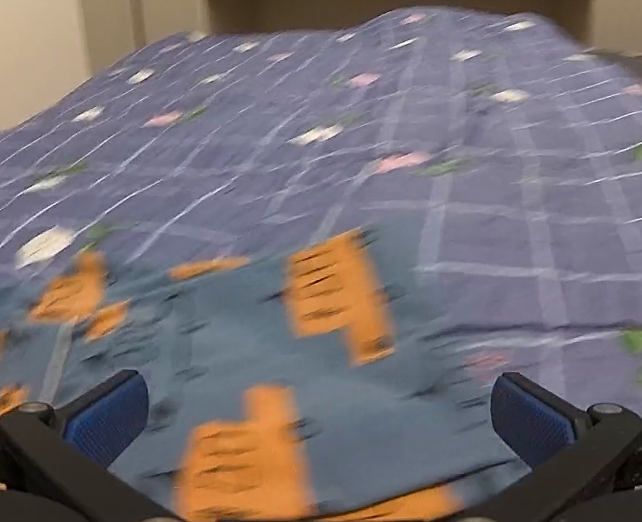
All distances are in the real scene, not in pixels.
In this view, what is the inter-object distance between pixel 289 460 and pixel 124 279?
185 millimetres

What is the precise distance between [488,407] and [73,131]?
63.6 centimetres

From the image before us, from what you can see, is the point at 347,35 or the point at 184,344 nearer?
the point at 184,344

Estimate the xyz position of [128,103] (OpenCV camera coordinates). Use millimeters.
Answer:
(-290, -237, 749)

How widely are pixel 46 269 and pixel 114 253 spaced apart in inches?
2.04

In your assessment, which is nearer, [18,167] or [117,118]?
[18,167]

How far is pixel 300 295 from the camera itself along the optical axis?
27.0 centimetres

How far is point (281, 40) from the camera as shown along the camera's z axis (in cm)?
117.1

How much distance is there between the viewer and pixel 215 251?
0.353 meters

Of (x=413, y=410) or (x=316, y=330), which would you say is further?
(x=316, y=330)

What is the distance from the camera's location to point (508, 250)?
30.5cm

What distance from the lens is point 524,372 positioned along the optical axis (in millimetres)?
225

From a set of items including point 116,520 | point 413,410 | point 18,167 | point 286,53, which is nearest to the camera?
point 116,520

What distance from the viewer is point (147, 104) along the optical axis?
731 mm

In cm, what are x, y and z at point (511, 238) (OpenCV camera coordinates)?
(11.7, -1.3, 31.6)

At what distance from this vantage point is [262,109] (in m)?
0.648

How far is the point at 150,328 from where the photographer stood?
0.862 feet

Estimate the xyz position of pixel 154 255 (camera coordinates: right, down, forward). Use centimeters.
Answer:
(-11.3, -0.3, 35.3)

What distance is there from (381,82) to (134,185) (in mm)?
393

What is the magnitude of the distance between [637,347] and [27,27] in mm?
1988

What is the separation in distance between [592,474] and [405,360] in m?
0.158

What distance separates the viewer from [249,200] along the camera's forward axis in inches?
16.57

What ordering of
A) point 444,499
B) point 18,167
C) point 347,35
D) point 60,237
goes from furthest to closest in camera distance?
point 347,35 > point 18,167 > point 60,237 > point 444,499
